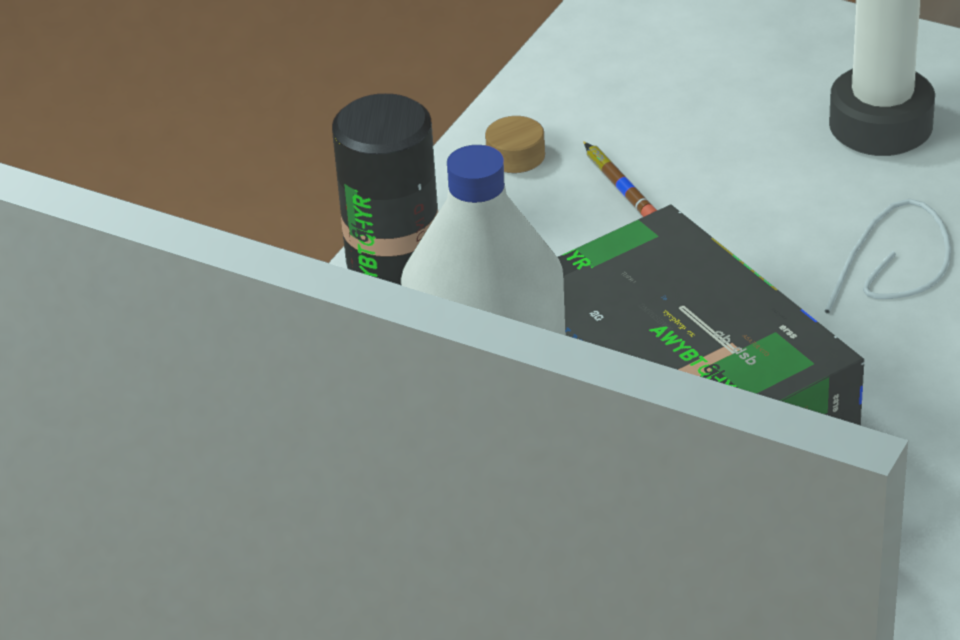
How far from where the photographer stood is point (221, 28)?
3395 mm

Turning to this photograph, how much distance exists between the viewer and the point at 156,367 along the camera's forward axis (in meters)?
1.078

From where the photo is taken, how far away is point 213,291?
3.383 feet

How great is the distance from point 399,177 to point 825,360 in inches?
12.43

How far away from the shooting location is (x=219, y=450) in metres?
1.091

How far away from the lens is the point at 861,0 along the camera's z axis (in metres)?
1.839

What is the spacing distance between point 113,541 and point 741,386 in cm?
53.8

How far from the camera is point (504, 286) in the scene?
1404mm

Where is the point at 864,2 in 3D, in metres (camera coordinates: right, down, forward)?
(0.266, -0.220, 1.836)

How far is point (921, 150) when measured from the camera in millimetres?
1897

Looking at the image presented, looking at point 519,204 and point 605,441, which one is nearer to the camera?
point 605,441

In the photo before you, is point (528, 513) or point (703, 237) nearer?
point (528, 513)

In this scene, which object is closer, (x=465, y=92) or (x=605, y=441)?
(x=605, y=441)

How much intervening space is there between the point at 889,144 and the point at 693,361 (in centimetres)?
34.4

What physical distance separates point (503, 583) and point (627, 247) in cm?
67.6

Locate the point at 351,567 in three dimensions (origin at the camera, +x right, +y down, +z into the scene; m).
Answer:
(-0.053, 0.102, 1.095)

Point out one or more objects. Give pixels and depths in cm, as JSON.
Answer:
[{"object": "pen", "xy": [619, 179], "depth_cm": 187.1}, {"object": "cylinder", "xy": [517, 142], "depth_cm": 189.1}]

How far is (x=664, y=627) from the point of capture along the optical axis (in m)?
1.021
